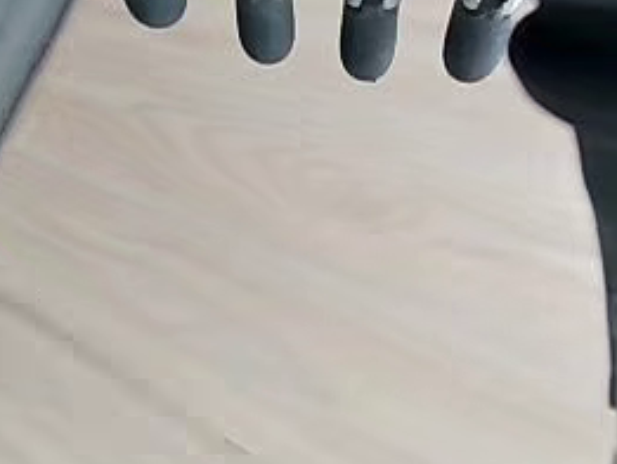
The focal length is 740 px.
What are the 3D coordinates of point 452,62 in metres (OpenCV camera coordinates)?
(0.034, -0.040, 0.173)

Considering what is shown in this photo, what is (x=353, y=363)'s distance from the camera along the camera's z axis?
485 millimetres

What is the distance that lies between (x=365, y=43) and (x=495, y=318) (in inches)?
11.71

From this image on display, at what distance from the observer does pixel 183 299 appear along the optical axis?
57.2cm

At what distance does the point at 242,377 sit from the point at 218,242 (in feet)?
0.353

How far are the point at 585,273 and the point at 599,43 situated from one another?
39.2cm

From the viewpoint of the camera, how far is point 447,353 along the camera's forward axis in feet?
1.489

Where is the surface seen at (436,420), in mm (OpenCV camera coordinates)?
(78, 114, 447)

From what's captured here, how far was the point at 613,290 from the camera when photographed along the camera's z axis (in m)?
0.072

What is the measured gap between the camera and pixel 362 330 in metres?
0.488

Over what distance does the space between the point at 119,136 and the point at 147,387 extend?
0.228 m

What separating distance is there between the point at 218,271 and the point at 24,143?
0.921 feet

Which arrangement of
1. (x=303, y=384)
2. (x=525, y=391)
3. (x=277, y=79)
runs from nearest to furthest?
(x=525, y=391)
(x=303, y=384)
(x=277, y=79)

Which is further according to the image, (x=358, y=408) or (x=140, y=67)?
(x=140, y=67)

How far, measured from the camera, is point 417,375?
460mm

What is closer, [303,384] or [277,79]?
[303,384]

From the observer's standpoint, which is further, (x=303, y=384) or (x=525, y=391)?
(x=303, y=384)

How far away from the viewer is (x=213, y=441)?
1.719ft

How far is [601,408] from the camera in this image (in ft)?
1.324

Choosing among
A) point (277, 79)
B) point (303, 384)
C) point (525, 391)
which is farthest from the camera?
point (277, 79)

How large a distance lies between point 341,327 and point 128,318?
193 mm

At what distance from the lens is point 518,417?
423 millimetres

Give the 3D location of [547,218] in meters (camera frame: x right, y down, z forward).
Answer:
(0.145, -0.008, 0.447)
